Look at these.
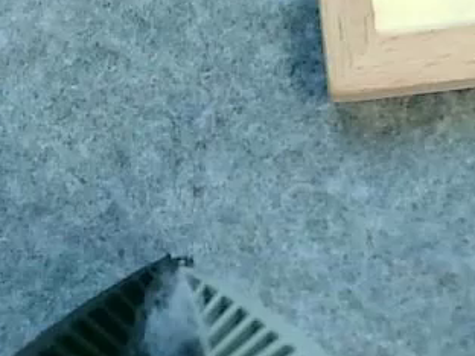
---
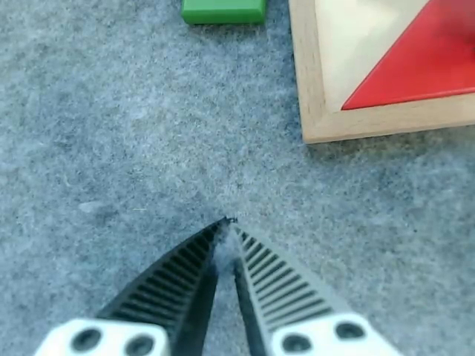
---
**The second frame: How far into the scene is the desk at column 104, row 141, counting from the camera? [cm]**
15.3 cm.

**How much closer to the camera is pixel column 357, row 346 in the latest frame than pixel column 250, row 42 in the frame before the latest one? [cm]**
7.1 cm.

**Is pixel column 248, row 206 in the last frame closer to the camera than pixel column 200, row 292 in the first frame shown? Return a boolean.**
False

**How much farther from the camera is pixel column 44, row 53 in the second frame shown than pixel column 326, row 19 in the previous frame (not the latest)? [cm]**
3.5 cm.

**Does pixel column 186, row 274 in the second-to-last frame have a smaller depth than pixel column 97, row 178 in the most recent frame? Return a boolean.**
True

